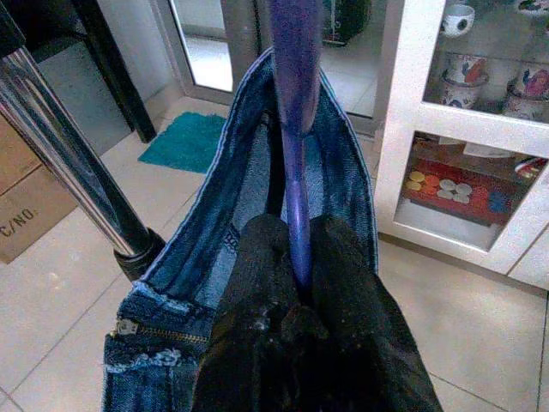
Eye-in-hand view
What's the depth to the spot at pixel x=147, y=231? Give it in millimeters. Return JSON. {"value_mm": 182}
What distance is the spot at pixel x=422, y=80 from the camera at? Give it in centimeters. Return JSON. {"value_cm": 61.6}
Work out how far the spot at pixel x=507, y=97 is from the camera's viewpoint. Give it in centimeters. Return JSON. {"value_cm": 64.6}
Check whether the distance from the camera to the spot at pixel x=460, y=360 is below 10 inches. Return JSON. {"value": false}
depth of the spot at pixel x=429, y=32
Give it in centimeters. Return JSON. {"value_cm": 55.9}
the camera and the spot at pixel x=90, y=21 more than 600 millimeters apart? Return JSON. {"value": true}
